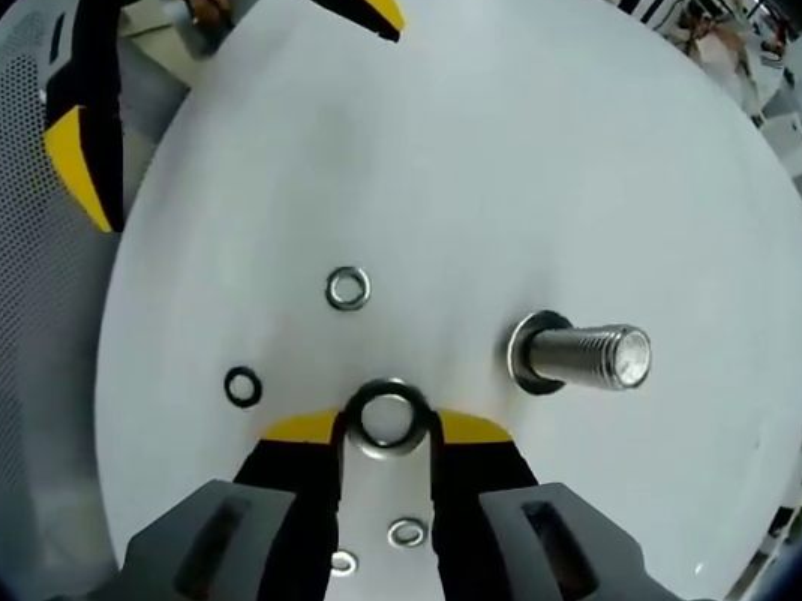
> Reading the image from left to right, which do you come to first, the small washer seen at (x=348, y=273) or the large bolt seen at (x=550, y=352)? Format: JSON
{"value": "the small washer"}
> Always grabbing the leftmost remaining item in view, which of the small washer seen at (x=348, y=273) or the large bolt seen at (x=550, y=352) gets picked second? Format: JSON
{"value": "the large bolt"}
